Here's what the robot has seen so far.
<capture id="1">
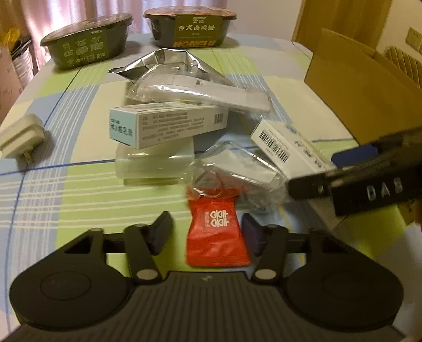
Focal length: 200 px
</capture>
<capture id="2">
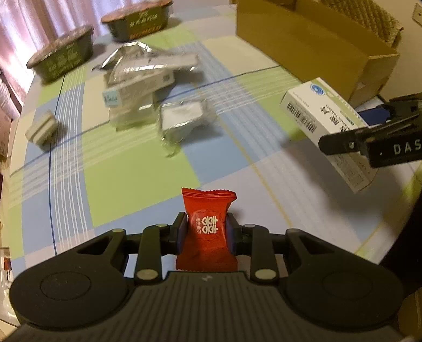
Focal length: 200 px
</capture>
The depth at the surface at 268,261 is 3 in.
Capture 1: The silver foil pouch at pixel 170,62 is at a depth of 8 in.
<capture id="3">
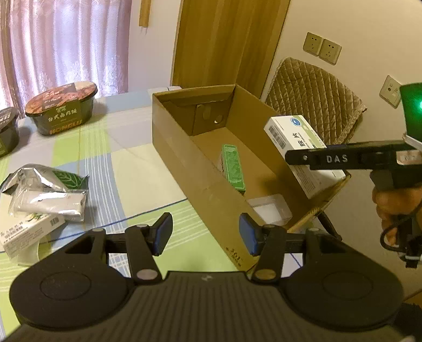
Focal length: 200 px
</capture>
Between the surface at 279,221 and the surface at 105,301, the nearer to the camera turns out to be the surface at 105,301.
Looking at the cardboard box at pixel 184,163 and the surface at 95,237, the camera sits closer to the surface at 95,237.
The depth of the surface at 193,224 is 13 in.
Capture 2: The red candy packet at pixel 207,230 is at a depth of 6 in.
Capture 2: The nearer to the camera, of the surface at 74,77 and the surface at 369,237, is the surface at 369,237.
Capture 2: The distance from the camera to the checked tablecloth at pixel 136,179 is 10 in.
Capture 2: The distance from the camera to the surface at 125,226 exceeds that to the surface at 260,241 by 5 in.
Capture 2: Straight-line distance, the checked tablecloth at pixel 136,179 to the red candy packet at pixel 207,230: 6 in.
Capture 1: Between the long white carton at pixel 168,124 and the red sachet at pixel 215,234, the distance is 4 in.
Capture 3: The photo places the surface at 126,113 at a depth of 20 in.
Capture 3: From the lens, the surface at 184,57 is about 24 in away.
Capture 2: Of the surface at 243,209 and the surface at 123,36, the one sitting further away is the surface at 123,36.
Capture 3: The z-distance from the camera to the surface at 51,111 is 14 in.
